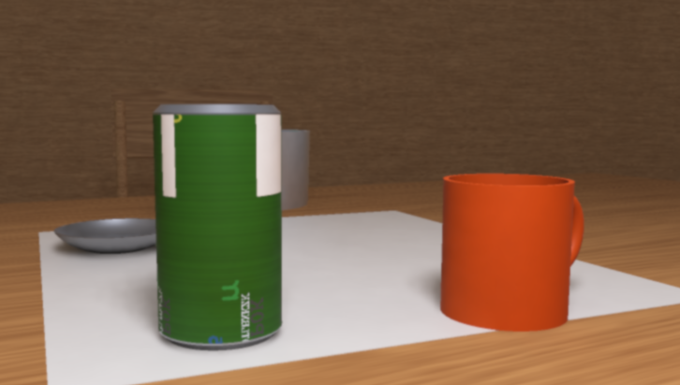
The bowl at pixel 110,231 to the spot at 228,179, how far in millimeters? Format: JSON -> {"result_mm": 338}
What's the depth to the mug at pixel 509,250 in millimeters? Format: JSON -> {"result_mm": 368}
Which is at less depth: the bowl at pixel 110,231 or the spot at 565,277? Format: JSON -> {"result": "spot at 565,277"}
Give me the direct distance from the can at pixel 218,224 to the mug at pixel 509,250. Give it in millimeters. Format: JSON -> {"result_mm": 156}
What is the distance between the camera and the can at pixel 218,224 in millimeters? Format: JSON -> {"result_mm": 326}
